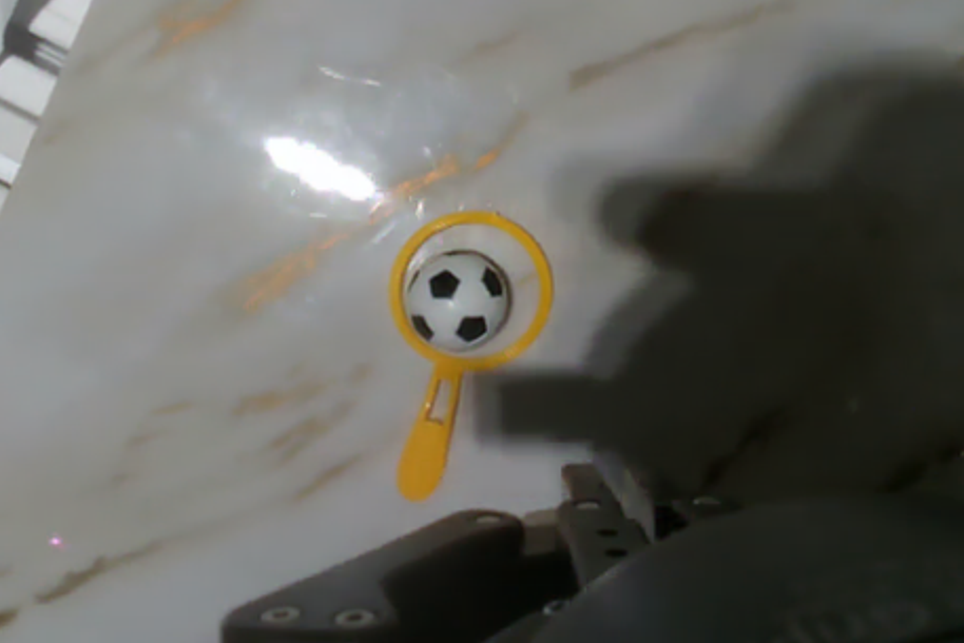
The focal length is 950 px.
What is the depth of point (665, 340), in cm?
35.5
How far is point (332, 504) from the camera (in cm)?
35.9
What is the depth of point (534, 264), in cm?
35.2
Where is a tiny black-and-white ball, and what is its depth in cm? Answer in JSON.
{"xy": [458, 300], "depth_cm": 31.9}
